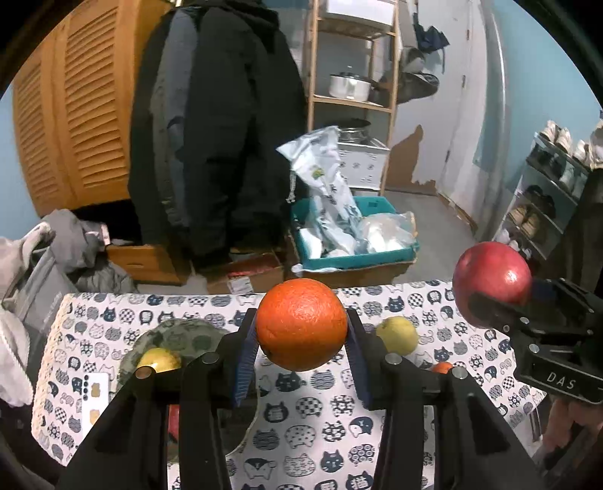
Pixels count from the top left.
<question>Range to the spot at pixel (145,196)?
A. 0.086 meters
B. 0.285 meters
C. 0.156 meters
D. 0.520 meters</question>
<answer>D</answer>
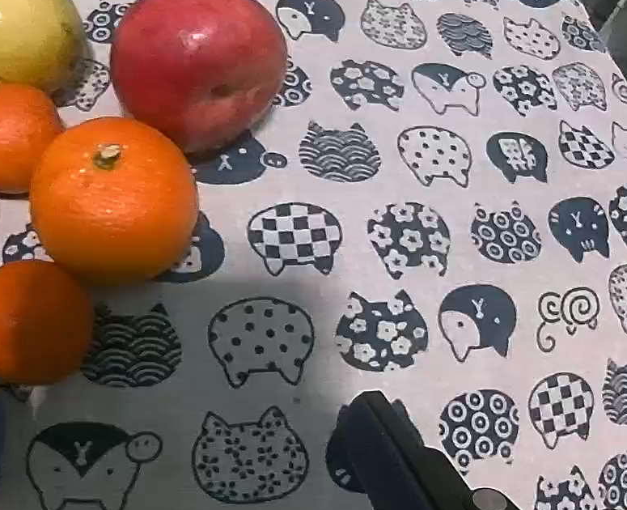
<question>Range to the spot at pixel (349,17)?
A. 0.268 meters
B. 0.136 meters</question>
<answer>A</answer>
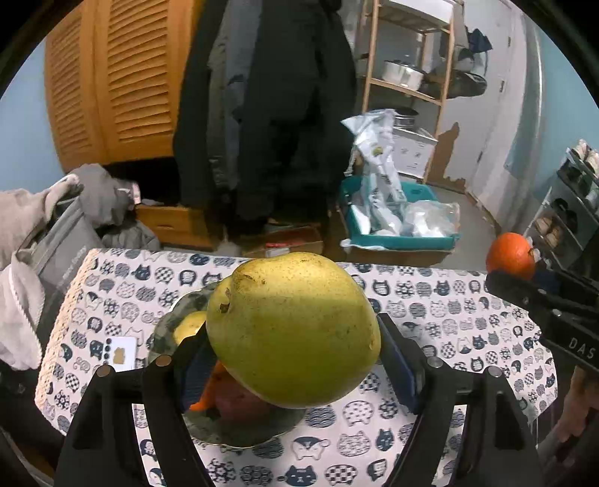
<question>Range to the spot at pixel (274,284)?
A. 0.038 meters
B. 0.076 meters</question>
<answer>B</answer>
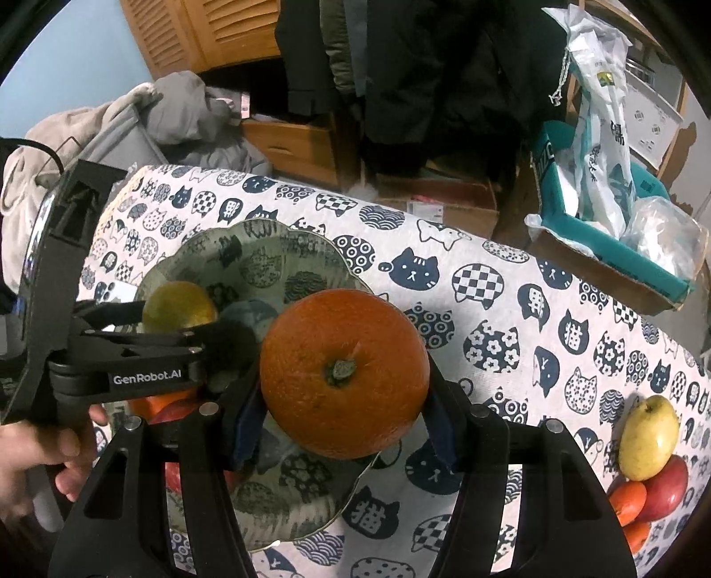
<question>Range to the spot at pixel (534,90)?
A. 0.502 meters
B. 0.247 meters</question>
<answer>B</answer>
